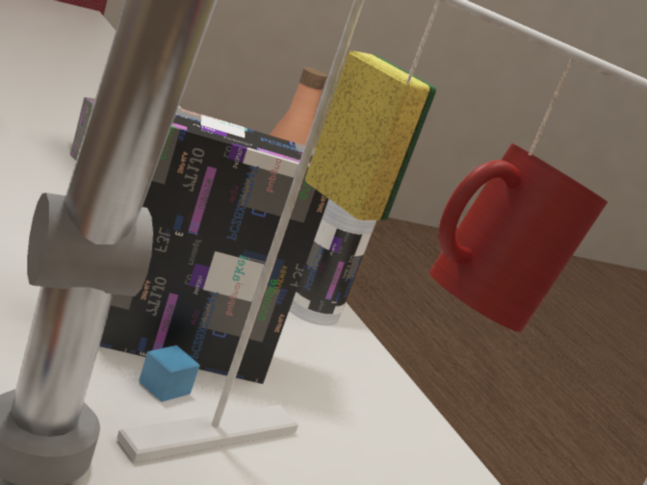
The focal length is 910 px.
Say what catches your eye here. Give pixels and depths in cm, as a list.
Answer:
- sponge (369, 136): 61.6 cm
- mug (512, 235): 52.0 cm
- box (219, 247): 80.0 cm
- cube (168, 373): 77.0 cm

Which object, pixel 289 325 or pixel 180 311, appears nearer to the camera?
pixel 180 311

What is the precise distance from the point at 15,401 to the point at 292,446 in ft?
0.804

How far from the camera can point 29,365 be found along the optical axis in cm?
62.2

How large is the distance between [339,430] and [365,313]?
2.139 meters

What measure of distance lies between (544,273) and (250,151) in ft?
1.052

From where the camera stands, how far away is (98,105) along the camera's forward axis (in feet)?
1.766

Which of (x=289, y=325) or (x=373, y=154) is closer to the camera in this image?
(x=373, y=154)

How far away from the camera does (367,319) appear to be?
2922mm

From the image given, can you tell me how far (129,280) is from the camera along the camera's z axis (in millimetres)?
598

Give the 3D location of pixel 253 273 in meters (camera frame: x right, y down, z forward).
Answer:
(-0.062, 0.028, 0.813)

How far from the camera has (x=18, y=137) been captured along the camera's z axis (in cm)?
123.5

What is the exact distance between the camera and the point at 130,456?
698 millimetres

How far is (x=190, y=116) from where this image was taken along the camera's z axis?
2.607ft

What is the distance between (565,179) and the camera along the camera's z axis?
1.678ft

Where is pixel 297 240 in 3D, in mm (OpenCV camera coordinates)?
(-23, -2, 804)

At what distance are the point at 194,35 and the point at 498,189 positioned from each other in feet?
0.641
